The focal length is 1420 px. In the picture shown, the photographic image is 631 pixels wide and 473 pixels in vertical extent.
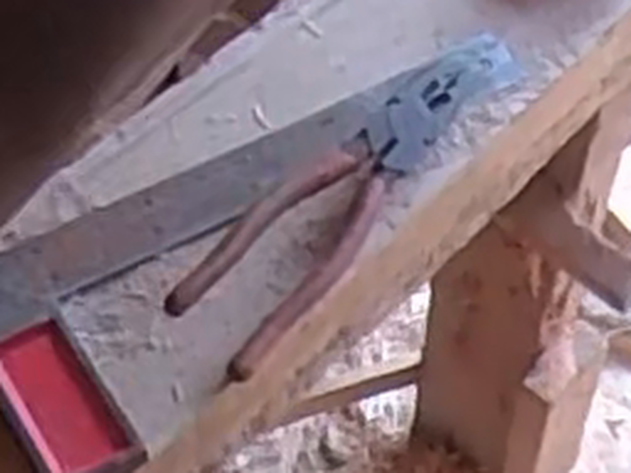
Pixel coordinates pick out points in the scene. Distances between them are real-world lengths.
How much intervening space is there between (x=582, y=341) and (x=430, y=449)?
0.282 metres

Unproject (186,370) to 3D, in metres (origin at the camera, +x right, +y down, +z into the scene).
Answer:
(-0.054, 0.056, 0.600)

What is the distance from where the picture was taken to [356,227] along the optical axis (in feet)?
2.060

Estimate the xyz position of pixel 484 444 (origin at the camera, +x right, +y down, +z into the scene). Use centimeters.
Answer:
(14.9, 18.4, 125.5)

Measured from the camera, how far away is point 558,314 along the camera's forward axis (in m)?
1.057

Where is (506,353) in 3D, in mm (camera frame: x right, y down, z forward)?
(151, 93, 1122)

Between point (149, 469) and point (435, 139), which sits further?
point (435, 139)

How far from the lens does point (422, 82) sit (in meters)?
0.672

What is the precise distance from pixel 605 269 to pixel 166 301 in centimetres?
39.8

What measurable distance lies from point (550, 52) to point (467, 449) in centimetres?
64.4

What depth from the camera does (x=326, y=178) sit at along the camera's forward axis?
0.630m

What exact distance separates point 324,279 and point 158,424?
0.309 ft

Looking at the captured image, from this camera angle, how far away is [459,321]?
1.165m

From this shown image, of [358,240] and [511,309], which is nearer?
[358,240]

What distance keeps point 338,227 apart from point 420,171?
5.1 cm

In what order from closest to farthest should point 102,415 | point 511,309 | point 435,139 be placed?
point 102,415 < point 435,139 < point 511,309

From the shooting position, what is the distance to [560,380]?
1.090 metres

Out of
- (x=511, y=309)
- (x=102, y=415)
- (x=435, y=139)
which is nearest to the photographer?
(x=102, y=415)

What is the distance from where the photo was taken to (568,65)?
713 millimetres

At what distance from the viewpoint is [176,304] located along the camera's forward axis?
594 mm

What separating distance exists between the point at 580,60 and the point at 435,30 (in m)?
0.076

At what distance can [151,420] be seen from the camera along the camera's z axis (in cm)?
58.6
